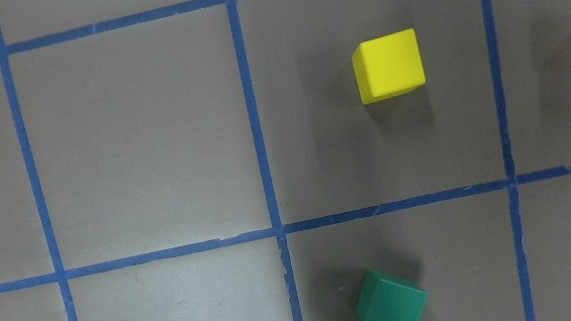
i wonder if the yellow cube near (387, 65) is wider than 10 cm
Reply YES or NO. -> NO
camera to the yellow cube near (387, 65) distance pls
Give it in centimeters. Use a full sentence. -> The photo places the yellow cube near (387, 65) at a depth of 42 cm.
